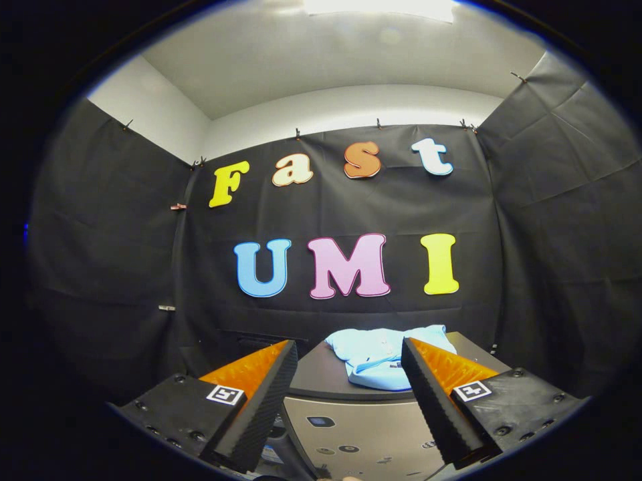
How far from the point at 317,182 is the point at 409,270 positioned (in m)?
0.67

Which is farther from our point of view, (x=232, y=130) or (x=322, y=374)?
(x=232, y=130)

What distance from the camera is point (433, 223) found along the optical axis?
0.87 meters

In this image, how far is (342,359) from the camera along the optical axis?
389 millimetres

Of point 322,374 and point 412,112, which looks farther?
point 412,112

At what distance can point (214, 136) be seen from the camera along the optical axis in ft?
7.15

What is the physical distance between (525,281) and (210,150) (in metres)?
2.93

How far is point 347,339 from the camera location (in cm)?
46.2

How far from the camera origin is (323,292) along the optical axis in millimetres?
942

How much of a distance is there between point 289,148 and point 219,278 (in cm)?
95.8

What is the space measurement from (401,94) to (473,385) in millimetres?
2447

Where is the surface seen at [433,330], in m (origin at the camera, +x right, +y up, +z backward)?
(0.255, -0.241, -0.420)

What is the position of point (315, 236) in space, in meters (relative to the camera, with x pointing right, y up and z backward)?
(-0.027, 0.024, -1.024)

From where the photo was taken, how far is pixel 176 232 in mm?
1254

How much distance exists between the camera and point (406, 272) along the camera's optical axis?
0.86m

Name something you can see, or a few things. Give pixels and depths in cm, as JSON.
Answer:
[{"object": "light blue garment", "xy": [377, 364], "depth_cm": 31.4}, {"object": "closed washing machine lid", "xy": [317, 377], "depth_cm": 32.0}]

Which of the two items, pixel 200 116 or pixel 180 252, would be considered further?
pixel 200 116

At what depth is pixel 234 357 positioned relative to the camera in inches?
24.59
